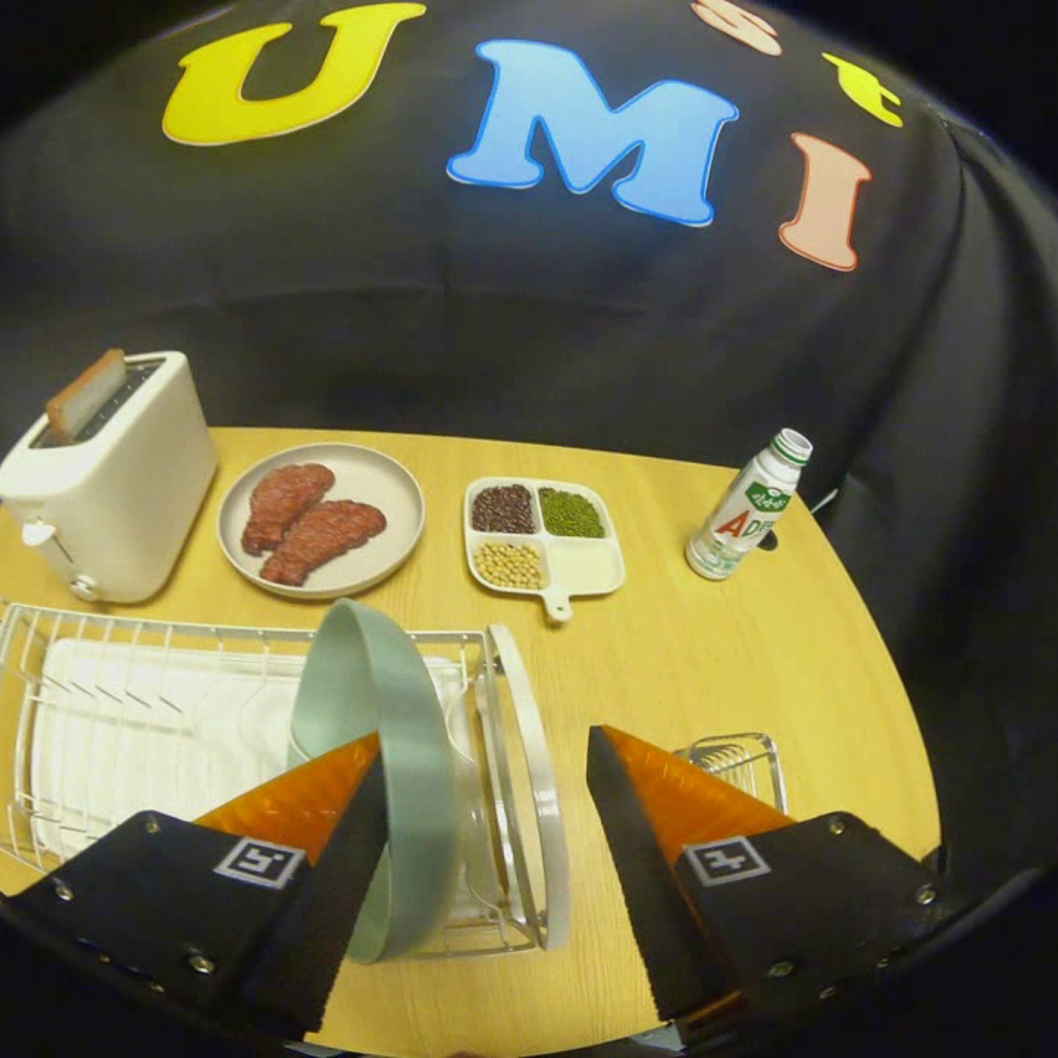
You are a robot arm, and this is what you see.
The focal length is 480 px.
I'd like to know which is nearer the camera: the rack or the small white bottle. the rack
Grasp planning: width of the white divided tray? 15.4 cm
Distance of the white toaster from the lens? 27.4 cm
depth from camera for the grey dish 46.4 cm
